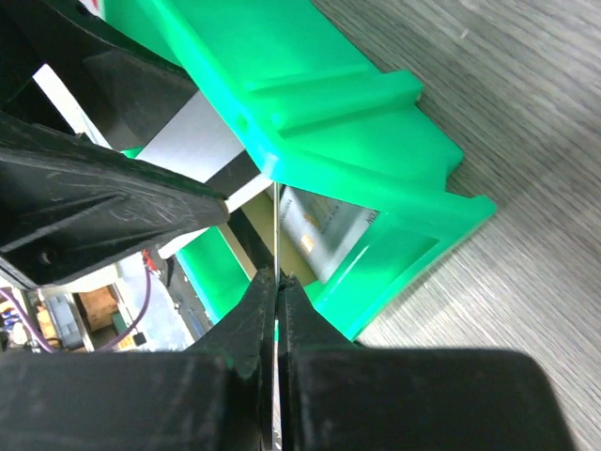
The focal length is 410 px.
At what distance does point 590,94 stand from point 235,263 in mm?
158

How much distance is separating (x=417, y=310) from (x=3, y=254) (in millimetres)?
172

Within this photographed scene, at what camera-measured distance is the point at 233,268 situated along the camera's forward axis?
0.207m

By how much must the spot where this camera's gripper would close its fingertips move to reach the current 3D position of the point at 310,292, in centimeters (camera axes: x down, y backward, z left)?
(1.4, -5.7, -1.3)

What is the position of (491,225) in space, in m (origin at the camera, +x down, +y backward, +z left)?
(0.000, -0.150, -0.070)

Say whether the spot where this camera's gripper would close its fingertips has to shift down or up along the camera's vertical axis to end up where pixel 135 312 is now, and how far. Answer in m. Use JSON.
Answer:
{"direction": "down", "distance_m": 0.186}

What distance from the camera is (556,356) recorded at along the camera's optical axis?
0.146 metres

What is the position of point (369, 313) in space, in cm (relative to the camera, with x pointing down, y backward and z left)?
(3.6, -16.7, -2.8)

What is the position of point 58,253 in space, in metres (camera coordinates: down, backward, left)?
(0.011, -0.155, 0.095)

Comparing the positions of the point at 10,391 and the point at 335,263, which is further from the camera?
the point at 335,263

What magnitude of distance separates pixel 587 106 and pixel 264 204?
0.149m

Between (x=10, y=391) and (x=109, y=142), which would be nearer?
(x=10, y=391)

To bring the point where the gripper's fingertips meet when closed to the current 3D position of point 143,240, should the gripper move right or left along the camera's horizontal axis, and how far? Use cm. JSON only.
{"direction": "left", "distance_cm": 5.2}

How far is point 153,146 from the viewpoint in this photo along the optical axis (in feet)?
0.649

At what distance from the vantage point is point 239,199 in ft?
0.579

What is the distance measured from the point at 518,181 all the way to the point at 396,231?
1.74 inches

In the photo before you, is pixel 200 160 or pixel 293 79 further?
pixel 200 160

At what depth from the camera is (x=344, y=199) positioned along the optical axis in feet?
0.372

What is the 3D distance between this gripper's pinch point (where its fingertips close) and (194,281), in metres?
0.071

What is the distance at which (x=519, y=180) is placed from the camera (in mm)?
137

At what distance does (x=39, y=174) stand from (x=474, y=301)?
0.168m

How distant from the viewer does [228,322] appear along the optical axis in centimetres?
9.3

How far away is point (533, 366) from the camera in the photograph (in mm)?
35

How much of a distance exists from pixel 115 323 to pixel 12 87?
4.055 m

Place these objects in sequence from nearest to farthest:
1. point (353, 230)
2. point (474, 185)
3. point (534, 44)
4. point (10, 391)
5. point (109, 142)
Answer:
point (10, 391)
point (534, 44)
point (474, 185)
point (353, 230)
point (109, 142)

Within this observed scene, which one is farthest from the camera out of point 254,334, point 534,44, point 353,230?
point 353,230

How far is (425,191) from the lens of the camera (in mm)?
118
